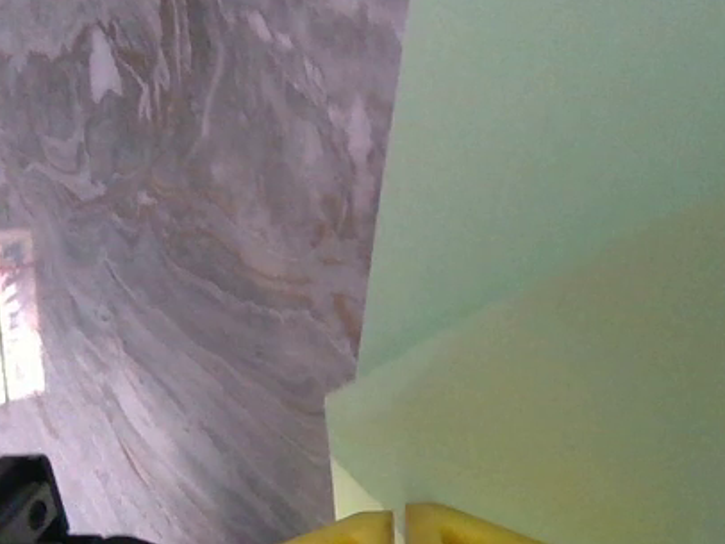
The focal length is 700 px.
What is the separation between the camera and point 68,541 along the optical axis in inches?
6.33

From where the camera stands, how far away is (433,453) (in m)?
0.094

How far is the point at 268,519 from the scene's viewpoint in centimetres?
14.6

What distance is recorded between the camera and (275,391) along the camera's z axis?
0.135m

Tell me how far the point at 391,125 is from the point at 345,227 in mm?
20

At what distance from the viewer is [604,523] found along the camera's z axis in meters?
0.074

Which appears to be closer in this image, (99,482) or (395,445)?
(395,445)

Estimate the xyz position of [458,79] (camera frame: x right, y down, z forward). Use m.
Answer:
(0.012, -0.023, 0.083)

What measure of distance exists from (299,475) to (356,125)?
0.068 metres

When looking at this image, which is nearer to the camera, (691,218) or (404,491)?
(691,218)

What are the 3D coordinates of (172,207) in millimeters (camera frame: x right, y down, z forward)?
(-43, -14, 159)

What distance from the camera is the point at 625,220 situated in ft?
0.218

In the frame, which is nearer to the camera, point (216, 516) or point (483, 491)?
point (483, 491)

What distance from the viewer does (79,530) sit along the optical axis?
0.912 ft

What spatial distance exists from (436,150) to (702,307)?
0.039m

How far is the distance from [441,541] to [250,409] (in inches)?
2.79

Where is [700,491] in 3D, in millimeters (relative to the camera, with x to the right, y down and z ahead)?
(33, 21, 65)

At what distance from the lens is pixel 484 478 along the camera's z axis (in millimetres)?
87

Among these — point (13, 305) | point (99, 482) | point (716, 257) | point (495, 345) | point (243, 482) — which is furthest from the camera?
point (13, 305)

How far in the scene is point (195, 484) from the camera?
0.174 metres

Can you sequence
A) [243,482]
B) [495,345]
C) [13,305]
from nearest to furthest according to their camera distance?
[495,345] → [243,482] → [13,305]
